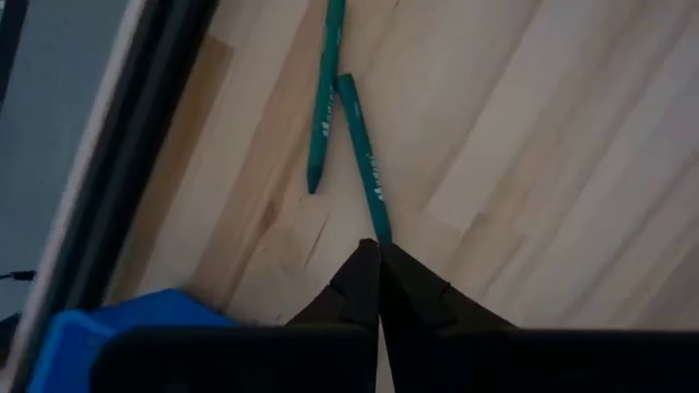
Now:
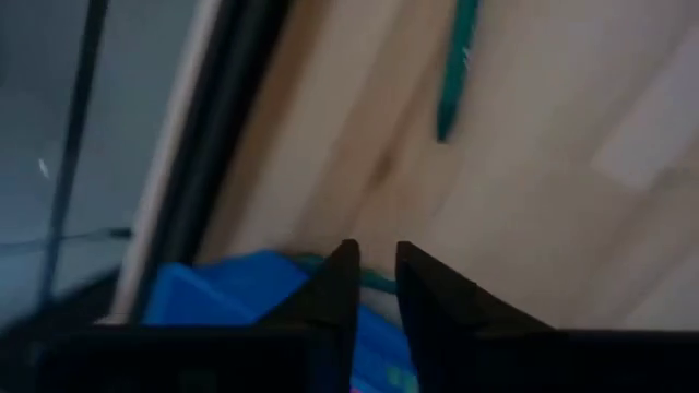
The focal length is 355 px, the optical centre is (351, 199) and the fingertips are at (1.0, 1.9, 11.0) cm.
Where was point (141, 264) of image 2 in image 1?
[41, 309]
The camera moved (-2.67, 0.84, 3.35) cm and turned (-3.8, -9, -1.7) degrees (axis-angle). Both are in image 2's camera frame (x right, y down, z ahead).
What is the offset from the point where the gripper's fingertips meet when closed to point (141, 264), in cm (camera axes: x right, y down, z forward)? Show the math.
Match in image 1: (41, 309)
Lens distortion: small, but there's too little parallax to triangulate reliably
Depth ≈ 18.1 cm
Right of the camera ≈ -10.9 cm
Down from the camera ≈ 3.4 cm
Offset = (right, down, depth) - fingertips = (-10.9, 3.4, 18.1) - (1.0, 1.9, 11.0) = (-11.9, 1.5, 7.1) cm
Between the fingers? no
